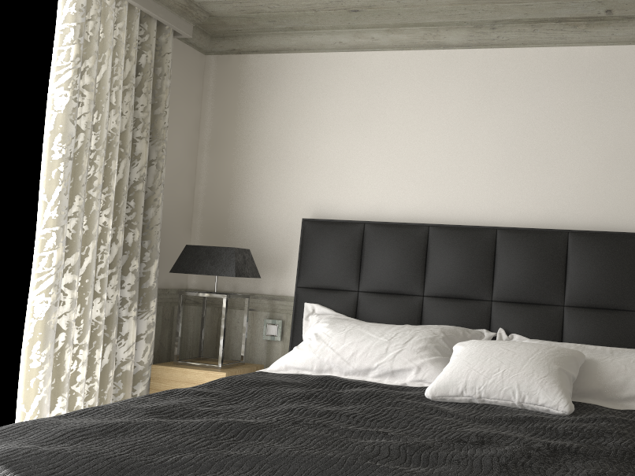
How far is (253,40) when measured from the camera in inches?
178

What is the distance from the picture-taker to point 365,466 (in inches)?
69.9

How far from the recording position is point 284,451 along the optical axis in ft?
6.38

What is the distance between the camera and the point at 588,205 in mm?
3678

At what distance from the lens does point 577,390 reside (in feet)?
9.72

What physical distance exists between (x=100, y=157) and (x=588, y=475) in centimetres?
287

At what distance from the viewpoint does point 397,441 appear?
209 centimetres

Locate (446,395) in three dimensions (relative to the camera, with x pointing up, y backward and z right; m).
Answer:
(-0.67, -2.89, 0.55)

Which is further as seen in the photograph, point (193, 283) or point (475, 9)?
point (193, 283)

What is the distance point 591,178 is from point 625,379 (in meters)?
1.26

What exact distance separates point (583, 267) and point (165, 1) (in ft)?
8.85

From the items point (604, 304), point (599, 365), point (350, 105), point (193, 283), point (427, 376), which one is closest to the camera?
point (599, 365)

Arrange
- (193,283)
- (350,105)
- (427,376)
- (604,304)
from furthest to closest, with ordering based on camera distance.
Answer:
(193,283) > (350,105) > (604,304) > (427,376)

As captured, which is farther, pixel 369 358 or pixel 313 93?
pixel 313 93

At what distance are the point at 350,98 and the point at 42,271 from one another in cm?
198

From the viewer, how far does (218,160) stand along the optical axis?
4657 millimetres

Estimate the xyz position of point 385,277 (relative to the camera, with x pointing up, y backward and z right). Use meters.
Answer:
(-0.23, -3.99, 0.40)

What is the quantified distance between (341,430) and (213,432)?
40 cm

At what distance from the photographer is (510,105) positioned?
12.8ft

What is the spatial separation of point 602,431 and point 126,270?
267cm

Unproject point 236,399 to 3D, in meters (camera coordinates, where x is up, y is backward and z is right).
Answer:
(-0.65, -2.83, -0.32)

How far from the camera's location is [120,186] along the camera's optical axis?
12.7 ft

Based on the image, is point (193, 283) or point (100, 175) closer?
point (100, 175)
